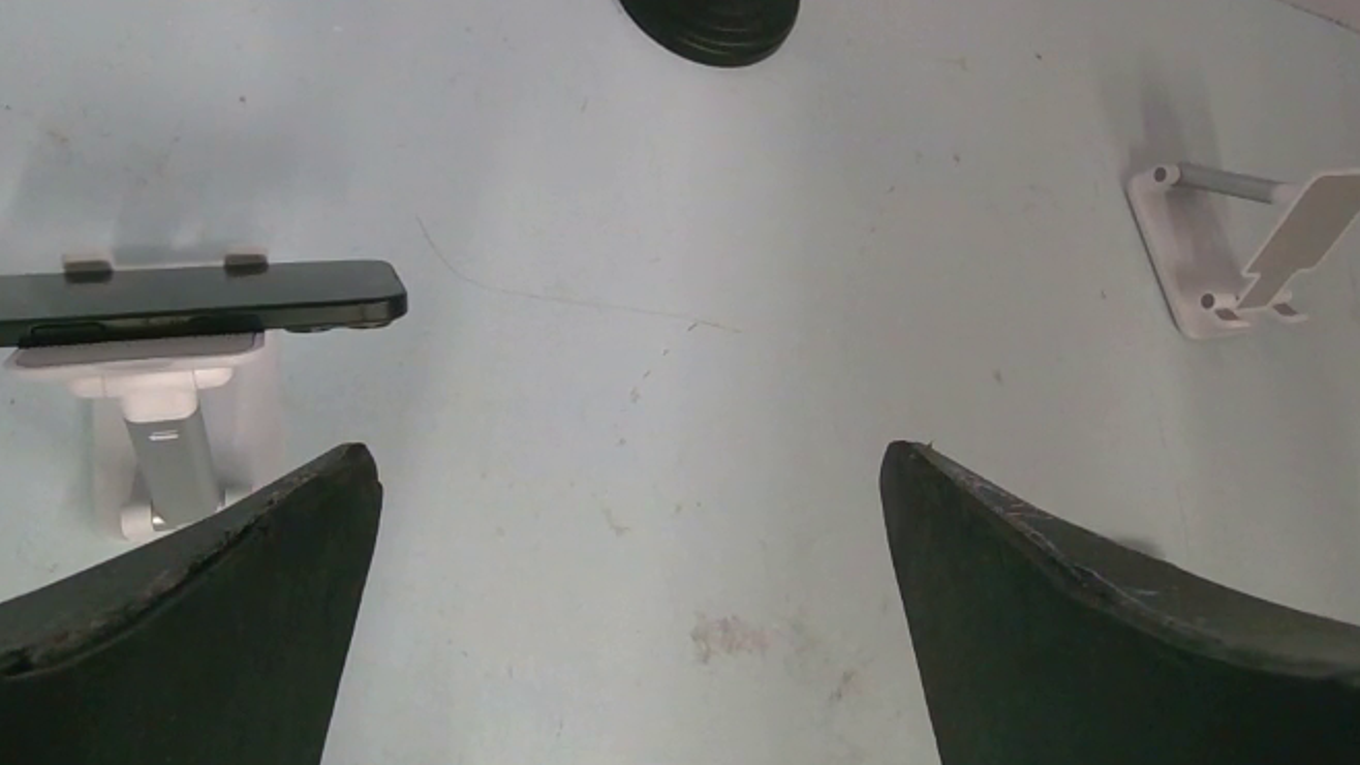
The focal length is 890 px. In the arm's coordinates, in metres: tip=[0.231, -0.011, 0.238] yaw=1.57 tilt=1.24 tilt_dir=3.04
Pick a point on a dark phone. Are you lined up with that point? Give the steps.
Dark phone: pixel (27, 309)
Going straight down, the gripper lands at: (455, 583)
Offset right in the image: about -0.140 m
Offset up in the image: about 0.065 m
Image right, in the arm's axes = (cos(yaw), sin(yaw)) = (cos(1.57), sin(1.57)) = (0.001, 1.000)
Image up, in the arm's axes = (-sin(yaw), cos(yaw)) = (-1.000, 0.001)
Move = offset right * image right + offset up * image up = -0.140 * (0.001, 1.000) + 0.065 * (-1.000, 0.001) = (-0.065, -0.140) m
New position = tip + move = (0.231, -0.011) + (-0.065, -0.140) = (0.166, -0.151) m
Length of the move = sqrt((-0.065)^2 + (-0.140)^2) = 0.154 m
Lined up (within 0.02 m)? 0.154 >= 0.02, so no
